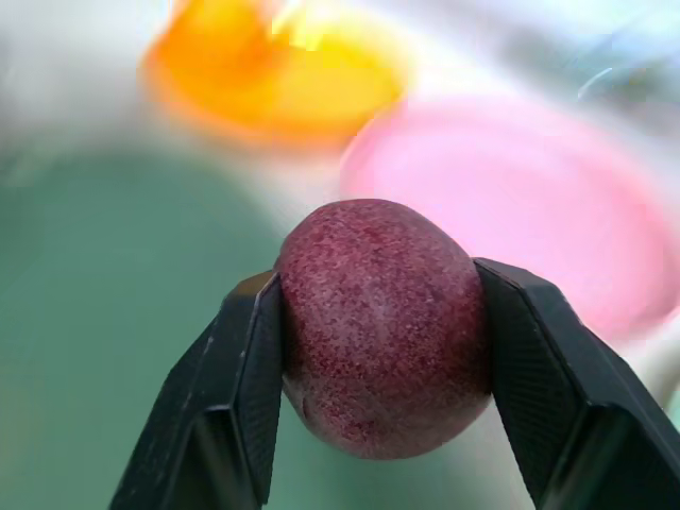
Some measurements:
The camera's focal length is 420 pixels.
farther object (pixel <372, 170> | the purplish-red ball located at <379, 323>)	pixel <372, 170>
distance camera to pixel <325, 379>	3.2 in
pixel <423, 244> depth from viewpoint	3.4 in
distance from camera to pixel <651, 222>	9.8 in
shallower of pixel <524, 276> and pixel <649, 220>	pixel <524, 276>
pixel <541, 303> range from camera	2.8 in
distance from pixel <524, 276> to the purplish-red ball located at <379, 323>	1.2 in
